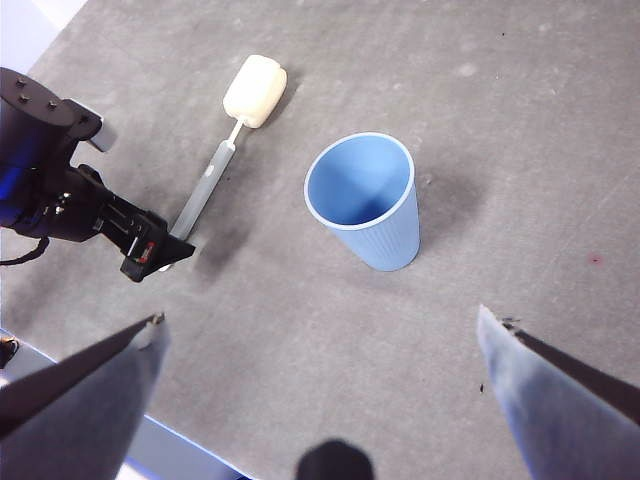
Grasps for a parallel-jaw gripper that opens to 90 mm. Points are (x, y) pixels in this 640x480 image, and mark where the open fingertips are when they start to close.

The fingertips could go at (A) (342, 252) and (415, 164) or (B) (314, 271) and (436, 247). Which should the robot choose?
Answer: A

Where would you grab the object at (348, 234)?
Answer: [[315, 224], [420, 174]]

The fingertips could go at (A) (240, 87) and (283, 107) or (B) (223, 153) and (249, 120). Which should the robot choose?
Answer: A

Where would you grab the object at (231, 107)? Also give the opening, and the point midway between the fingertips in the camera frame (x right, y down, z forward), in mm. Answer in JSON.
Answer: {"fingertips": [[219, 115], [273, 122]], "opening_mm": 81, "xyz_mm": [-98, -142, 534]}

